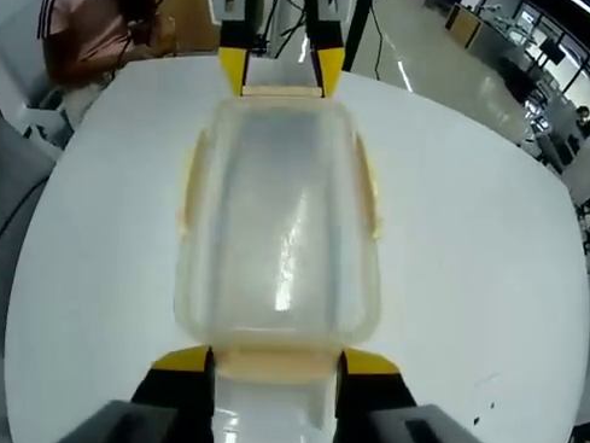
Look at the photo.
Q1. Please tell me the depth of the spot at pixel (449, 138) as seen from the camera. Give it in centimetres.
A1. Roughly 34.7cm.

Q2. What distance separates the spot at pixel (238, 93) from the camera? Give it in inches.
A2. Roughly 6.5in.

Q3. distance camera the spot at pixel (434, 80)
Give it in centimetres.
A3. Roughly 194.4cm.

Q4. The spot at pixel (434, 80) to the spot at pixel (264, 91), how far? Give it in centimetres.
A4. Roughly 261.4cm.

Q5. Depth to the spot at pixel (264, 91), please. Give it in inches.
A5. Roughly 6.7in.

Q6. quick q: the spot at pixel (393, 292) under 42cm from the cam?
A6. Yes.

